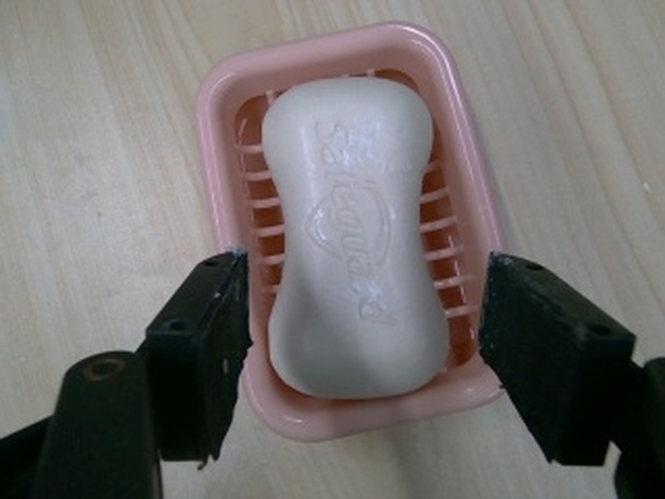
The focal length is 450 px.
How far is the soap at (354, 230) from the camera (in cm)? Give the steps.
Real size ~ 9.0 cm
Edge pixels: (350, 77), (360, 397)
Size in the image = sqrt((360 - 350)**2 + (397 - 77)**2) = 320 px
Distance from the camera = focal length * real size / size in the image = 450 * 9.0 / 320 = 12.7 cm
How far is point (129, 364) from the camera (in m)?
0.066
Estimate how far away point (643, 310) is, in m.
0.163
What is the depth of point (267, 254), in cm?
14.3
